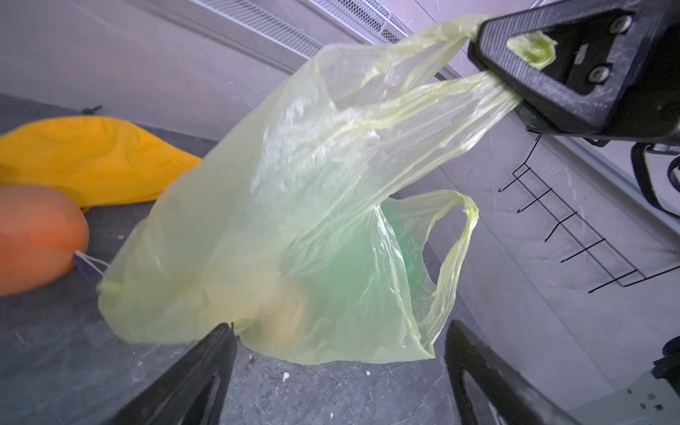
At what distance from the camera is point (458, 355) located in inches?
3.28

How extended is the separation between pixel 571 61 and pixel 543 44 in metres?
0.03

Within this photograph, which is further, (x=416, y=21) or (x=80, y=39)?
(x=416, y=21)

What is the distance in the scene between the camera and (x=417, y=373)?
1.618ft

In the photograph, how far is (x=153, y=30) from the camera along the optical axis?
422 mm

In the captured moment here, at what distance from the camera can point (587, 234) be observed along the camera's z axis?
23.29 inches

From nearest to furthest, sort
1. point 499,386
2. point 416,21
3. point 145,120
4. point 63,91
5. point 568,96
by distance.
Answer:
point 499,386, point 568,96, point 63,91, point 145,120, point 416,21

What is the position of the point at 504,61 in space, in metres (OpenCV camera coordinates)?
(0.087, -0.071, 0.125)

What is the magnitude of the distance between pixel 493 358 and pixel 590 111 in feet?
0.47

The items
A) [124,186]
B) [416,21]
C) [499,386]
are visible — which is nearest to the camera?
[499,386]

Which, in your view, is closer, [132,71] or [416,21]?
[132,71]

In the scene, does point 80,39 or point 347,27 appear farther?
point 347,27

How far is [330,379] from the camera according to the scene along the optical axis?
396 mm

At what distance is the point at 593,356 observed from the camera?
0.57m

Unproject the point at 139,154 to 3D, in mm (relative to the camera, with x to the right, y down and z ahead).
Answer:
(-361, -84, 427)

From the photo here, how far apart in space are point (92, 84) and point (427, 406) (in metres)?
0.85

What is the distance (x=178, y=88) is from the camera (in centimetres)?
50.0

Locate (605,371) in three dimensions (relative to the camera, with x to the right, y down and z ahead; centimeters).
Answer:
(62.2, 36.8, 55.4)

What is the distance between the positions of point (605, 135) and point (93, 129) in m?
0.63

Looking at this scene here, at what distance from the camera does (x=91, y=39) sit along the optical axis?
1.308 ft

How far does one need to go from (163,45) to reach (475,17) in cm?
54.2

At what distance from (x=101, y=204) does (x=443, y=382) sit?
28.01 inches

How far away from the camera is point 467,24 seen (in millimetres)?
125
